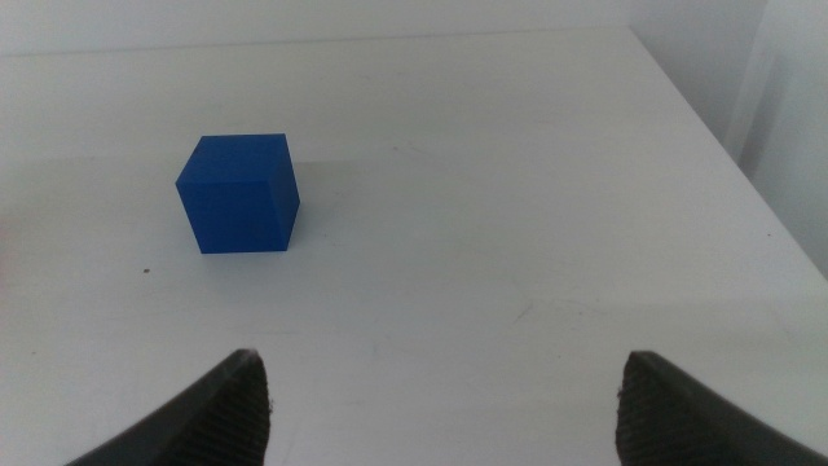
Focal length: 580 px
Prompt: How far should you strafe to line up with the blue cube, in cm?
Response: left: 10.5cm

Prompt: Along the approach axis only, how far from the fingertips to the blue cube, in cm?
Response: 20.8cm

